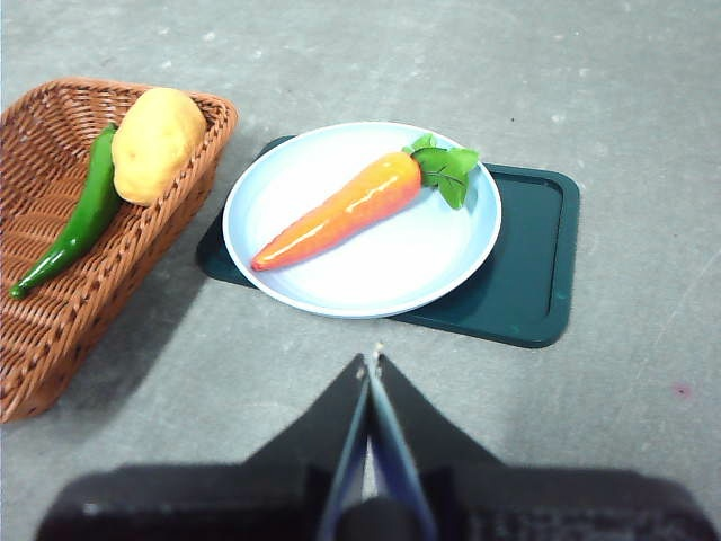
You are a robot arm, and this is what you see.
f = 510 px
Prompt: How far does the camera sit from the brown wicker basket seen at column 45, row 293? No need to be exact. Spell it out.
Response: Thirty-five centimetres

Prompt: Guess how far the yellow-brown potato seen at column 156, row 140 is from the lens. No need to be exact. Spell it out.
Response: Thirty-six centimetres

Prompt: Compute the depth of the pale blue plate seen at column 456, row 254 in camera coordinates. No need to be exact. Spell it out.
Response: Thirty-five centimetres

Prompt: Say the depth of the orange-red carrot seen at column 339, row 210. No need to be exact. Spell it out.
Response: Thirty-five centimetres

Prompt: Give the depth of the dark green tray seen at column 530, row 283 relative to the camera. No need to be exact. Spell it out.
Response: Thirty-four centimetres

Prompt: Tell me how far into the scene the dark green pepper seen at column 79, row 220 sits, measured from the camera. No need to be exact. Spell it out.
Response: Thirty-six centimetres

